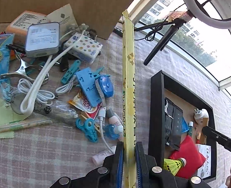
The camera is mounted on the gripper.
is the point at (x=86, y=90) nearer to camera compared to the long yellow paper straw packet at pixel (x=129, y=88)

nope

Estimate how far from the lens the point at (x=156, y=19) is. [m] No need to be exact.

0.44 meters

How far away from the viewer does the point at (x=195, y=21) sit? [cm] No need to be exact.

41 centimeters

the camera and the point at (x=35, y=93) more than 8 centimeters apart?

yep

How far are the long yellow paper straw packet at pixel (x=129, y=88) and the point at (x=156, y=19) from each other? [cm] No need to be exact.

47 centimeters

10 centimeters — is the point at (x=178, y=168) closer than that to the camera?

nope

